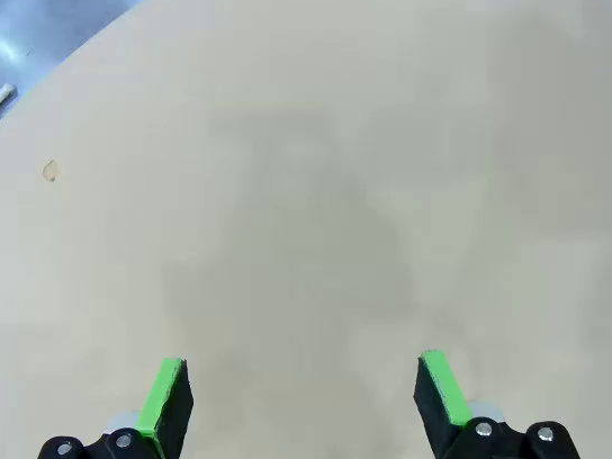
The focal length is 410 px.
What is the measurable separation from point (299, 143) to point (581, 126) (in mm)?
212

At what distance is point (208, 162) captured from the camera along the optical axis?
0.900 feet

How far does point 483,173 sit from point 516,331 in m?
0.106

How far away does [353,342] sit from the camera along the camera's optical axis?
244mm

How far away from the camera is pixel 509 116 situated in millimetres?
258

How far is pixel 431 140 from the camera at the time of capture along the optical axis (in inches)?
10.25

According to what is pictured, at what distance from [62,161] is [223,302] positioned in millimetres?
182

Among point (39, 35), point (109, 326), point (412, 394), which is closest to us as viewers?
point (412, 394)

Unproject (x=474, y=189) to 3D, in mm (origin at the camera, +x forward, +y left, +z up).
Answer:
(252, -110, 27)

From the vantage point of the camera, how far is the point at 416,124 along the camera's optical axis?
26.3 cm

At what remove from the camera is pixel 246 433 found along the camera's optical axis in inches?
9.43

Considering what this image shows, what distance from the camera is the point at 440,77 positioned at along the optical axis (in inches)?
10.54

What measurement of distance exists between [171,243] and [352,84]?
0.166m

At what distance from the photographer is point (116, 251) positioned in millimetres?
271

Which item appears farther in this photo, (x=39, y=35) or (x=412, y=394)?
(x=39, y=35)

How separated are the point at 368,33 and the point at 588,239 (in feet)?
0.715

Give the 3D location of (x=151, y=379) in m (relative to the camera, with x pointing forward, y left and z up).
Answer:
(0.252, 0.106, -0.102)

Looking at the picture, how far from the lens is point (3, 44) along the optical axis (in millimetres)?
1492

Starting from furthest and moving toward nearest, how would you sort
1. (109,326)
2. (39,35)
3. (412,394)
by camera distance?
(39,35) → (109,326) → (412,394)

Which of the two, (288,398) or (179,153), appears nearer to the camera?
(288,398)

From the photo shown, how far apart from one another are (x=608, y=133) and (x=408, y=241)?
0.616ft

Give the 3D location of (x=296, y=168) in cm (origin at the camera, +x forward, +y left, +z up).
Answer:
(26.7, 0.6, 4.0)

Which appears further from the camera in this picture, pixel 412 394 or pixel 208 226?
pixel 208 226
